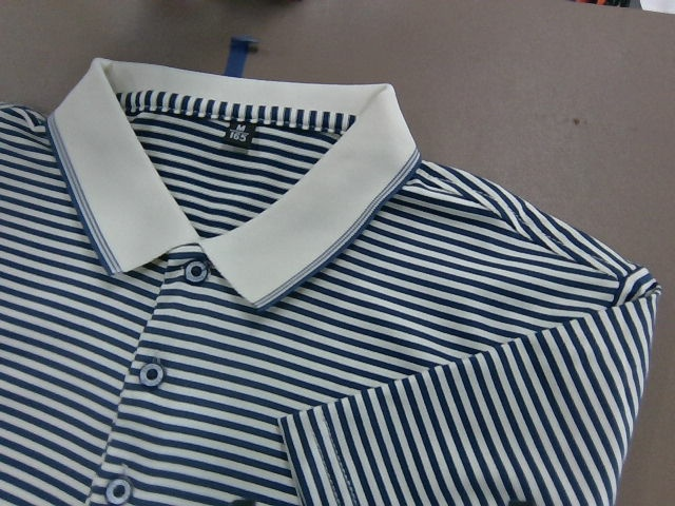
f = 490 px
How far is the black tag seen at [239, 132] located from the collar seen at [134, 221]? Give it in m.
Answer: 0.069 metres
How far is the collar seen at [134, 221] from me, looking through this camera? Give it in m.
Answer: 0.236 metres
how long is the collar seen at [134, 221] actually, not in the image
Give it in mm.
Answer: 159 millimetres
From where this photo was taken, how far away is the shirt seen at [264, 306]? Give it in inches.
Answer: 8.6 inches
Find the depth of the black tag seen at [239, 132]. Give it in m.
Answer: 0.251 metres
